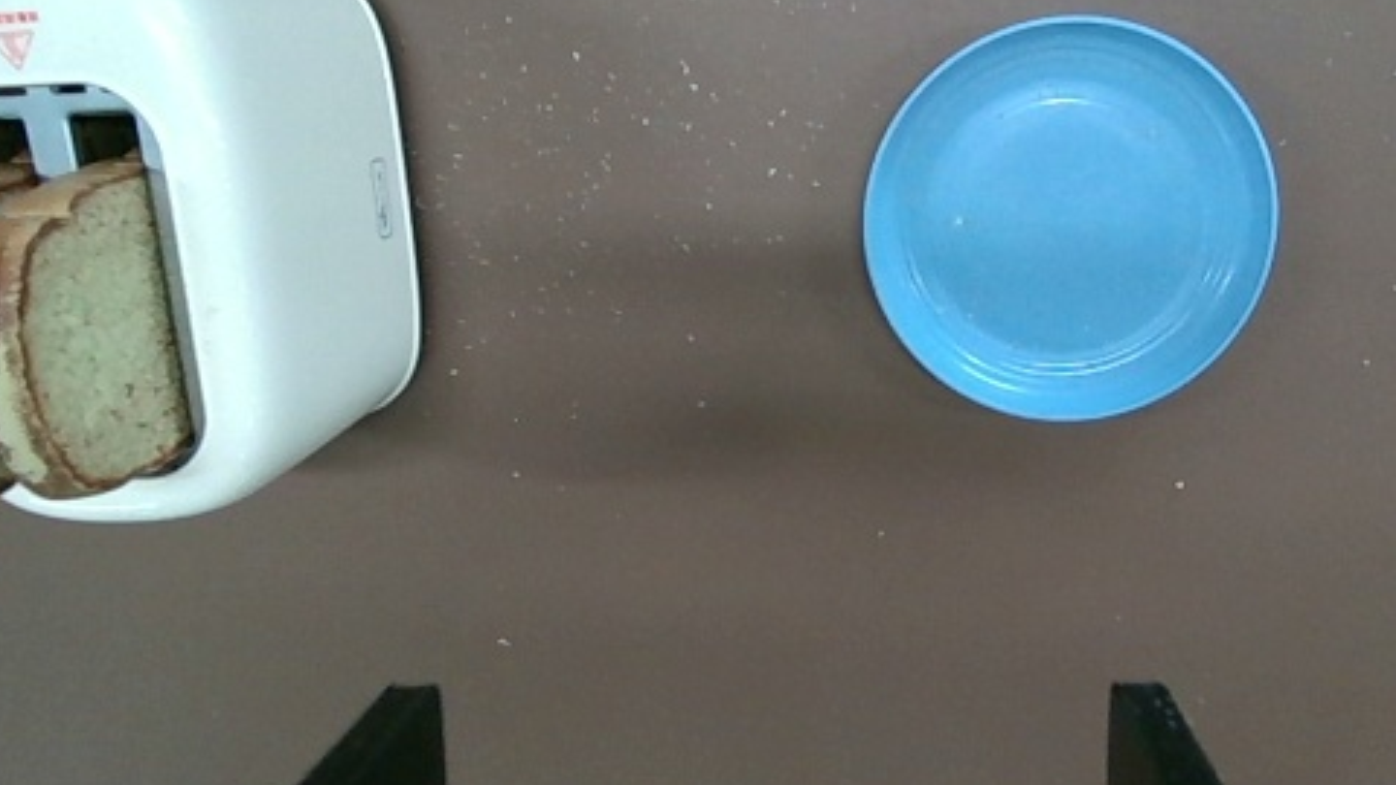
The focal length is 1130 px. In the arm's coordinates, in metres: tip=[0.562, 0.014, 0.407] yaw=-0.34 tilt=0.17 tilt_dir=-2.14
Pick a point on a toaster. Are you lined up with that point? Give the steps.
Toaster: pixel (196, 50)
Going straight down, the gripper lands at: (859, 199)
Error right in the picture ≈ -0.232 m
Error up in the picture ≈ 0.087 m
Picture right, in the arm's axes = (cos(yaw), sin(yaw)) = (cos(-0.34), sin(-0.34)) = (0.943, -0.333)
Picture up, in the arm's axes = (-sin(yaw), cos(yaw)) = (0.333, 0.943)
Move = error right · picture right + error up · picture up = -0.232 · (0.943, -0.333) + 0.087 · (0.333, 0.943) = (-0.190, 0.159) m
Goal = tip + move = (0.562, 0.014) + (-0.190, 0.159) = (0.372, 0.173) m
Distance to move = √((-0.190)² + 0.159²) = 0.248 m
Lined up (within 0.02 m)? 0.248 ≥ 0.02, so no
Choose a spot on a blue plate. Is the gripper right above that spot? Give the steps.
Blue plate: pixel (1068, 187)
Going straight down, the gripper lands at: (859, 199)
Error right in the picture ≈ 0.103 m
Error up in the picture ≈ 0.006 m
Picture right, in the arm's axes = (cos(yaw), sin(yaw)) = (cos(-0.34), sin(-0.34)) = (0.943, -0.333)
Picture up, in the arm's axes = (-sin(yaw), cos(yaw)) = (0.333, 0.943)
Move = error right · picture right + error up · picture up = 0.103 · (0.943, -0.333) + 0.006 · (0.333, 0.943) = (0.099, -0.029) m
Goal = tip + move = (0.562, 0.014) + (0.099, -0.029) = (0.661, -0.015) m
Distance to move = √(0.099² + (-0.029)²) = 0.103 m
Lined up (within 0.02 m)? 0.103 ≥ 0.02, so no
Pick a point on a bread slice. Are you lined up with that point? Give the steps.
Bread slice: pixel (68, 318)
Going straight down, the gripper lands at: (859, 199)
Error right in the picture ≈ -0.255 m
Error up in the picture ≈ 0.003 m
Picture right, in the arm's axes = (cos(yaw), sin(yaw)) = (cos(-0.34), sin(-0.34)) = (0.943, -0.333)
Picture up, in the arm's axes = (-sin(yaw), cos(yaw)) = (0.333, 0.943)
Move = error right · picture right + error up · picture up = -0.255 · (0.943, -0.333) + 0.003 · (0.333, 0.943) = (-0.239, 0.088) m
Goal = tip + move = (0.562, 0.014) + (-0.239, 0.088) = (0.323, 0.102) m
Distance to move = √((-0.239)² + 0.088²) = 0.255 m
Lined up (within 0.02 m)? 0.255 ≥ 0.02, so no
